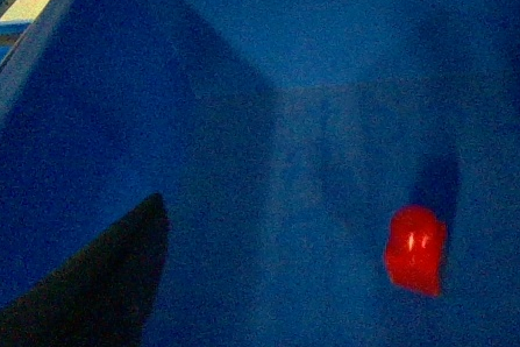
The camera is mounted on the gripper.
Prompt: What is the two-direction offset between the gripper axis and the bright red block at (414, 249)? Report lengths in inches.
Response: 1.8 inches to the right / 5.4 inches down

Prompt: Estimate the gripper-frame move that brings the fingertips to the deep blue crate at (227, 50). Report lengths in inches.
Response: 3.5 inches to the left / 3.5 inches down / 11.5 inches forward

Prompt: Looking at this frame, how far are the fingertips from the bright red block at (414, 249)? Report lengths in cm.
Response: about 18.5 centimeters

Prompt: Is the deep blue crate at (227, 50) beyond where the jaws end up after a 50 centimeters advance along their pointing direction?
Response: no

